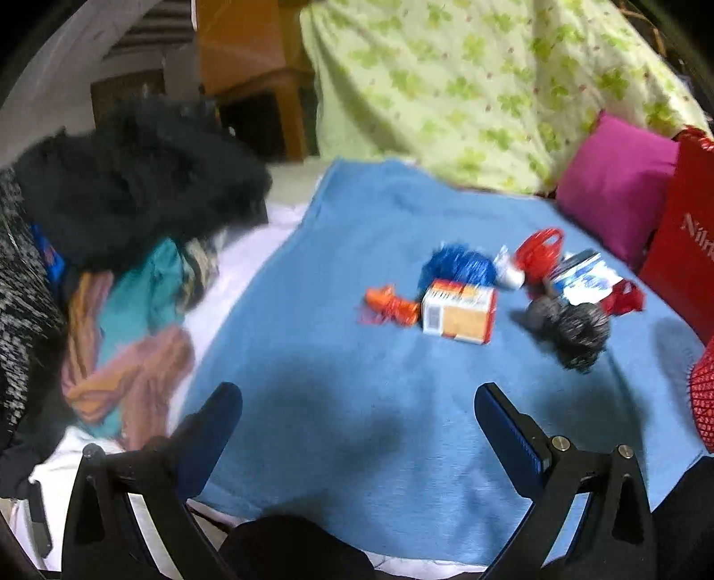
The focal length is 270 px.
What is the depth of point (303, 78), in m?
0.73
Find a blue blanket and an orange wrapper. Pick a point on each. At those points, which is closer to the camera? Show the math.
Blue blanket: pixel (339, 277), depth ≈ 41.9 cm
Orange wrapper: pixel (388, 308), depth ≈ 33.5 cm
Comparison: 33.5 < 41.9
Closer: orange wrapper
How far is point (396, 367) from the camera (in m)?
0.29
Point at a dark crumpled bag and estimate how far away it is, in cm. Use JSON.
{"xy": [567, 326], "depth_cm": 23.2}
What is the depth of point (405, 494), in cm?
18.9
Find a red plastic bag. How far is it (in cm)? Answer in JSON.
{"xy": [540, 254], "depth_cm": 30.4}
